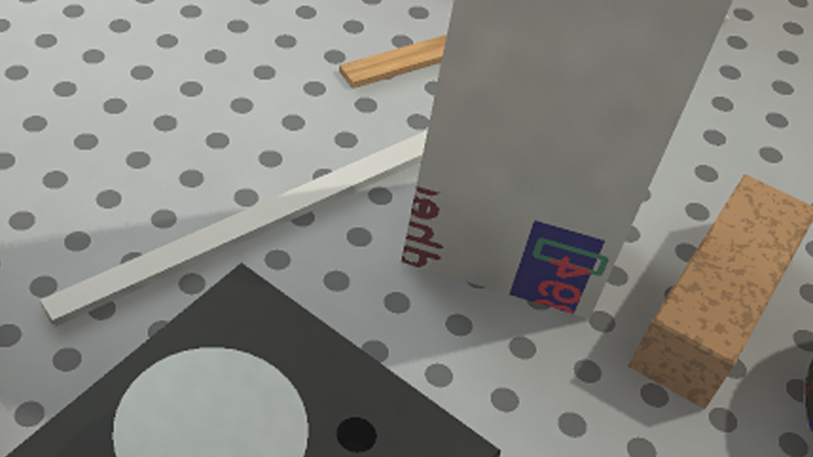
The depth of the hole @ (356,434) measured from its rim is 1 cm.
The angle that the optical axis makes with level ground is 48°.
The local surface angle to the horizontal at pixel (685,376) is 90°.
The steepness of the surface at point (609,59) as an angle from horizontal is 90°.
